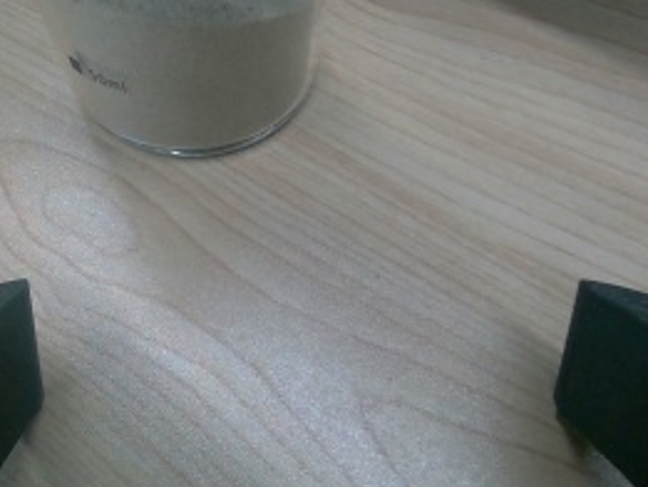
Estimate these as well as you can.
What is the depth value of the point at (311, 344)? That's 8.6 centimetres.
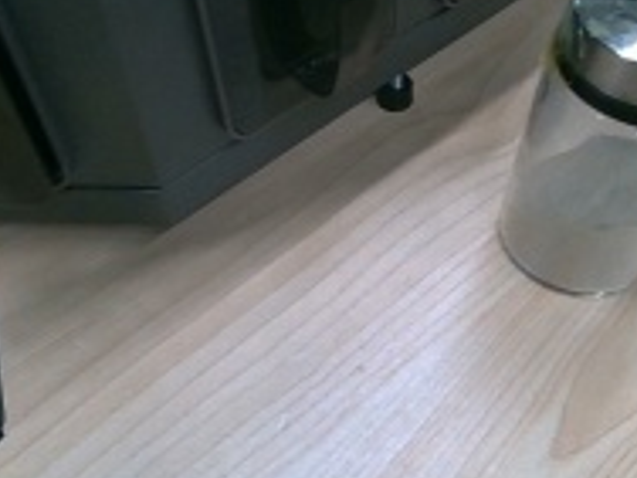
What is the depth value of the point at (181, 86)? That's 26.8 centimetres.
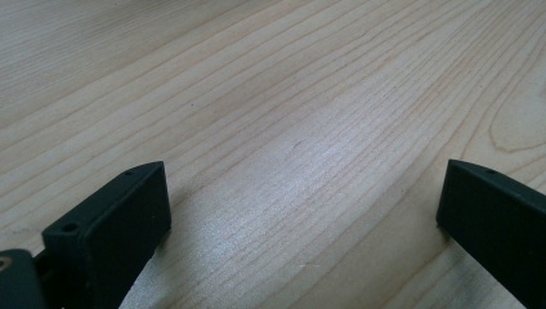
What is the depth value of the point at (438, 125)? That's 10.8 centimetres.
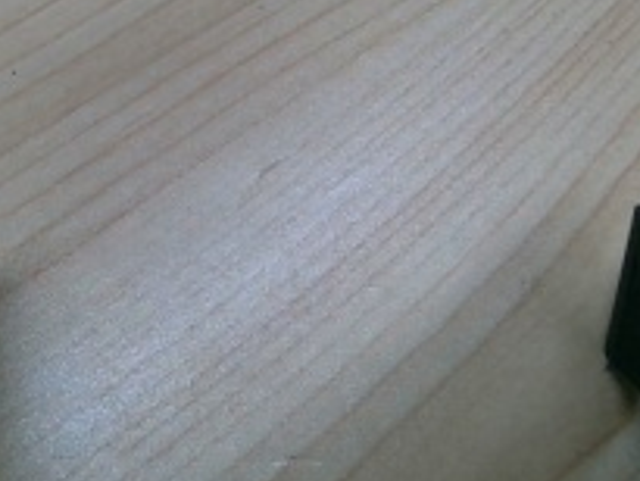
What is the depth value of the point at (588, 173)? That's 11.1 centimetres.
